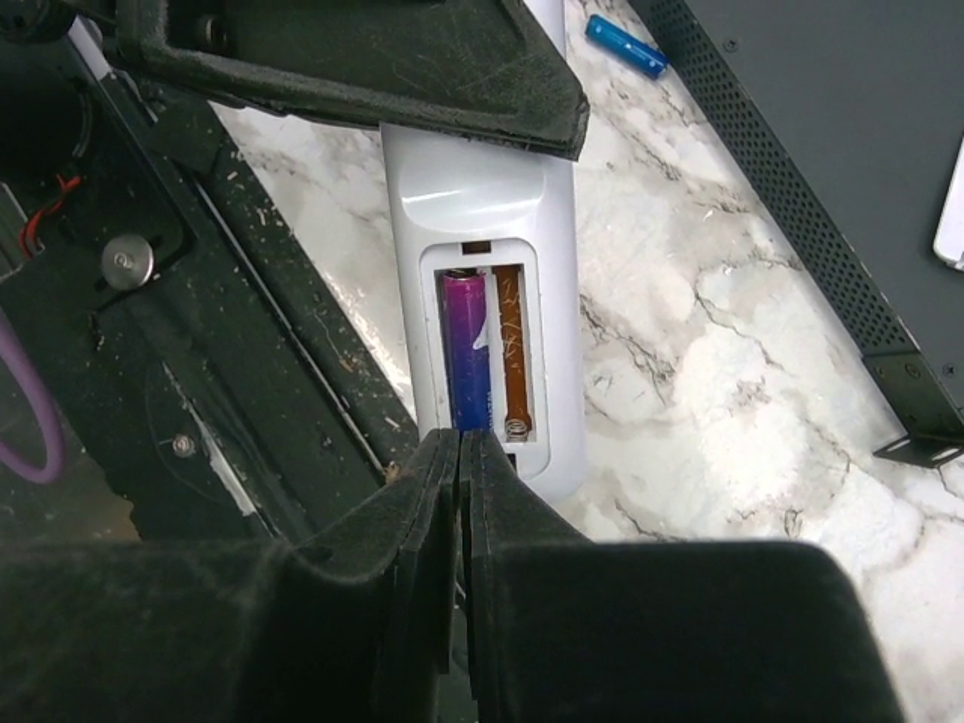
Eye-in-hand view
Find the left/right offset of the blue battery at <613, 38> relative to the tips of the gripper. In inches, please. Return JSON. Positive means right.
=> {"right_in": 2.7}
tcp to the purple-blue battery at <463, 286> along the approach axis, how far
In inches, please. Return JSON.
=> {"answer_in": 0.8}
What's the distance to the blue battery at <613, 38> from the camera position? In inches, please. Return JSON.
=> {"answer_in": 11.0}
